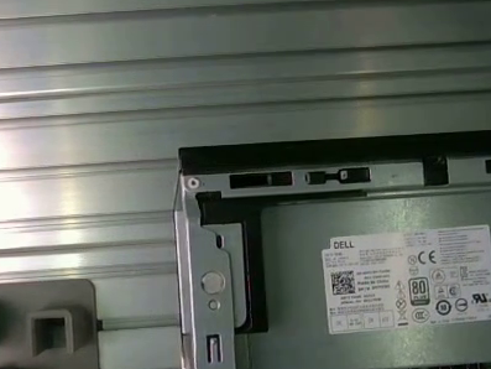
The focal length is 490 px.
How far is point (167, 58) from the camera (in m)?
0.383
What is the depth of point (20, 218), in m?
0.374
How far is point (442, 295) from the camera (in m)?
0.217
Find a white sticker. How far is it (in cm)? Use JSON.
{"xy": [431, 277], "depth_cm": 21.7}
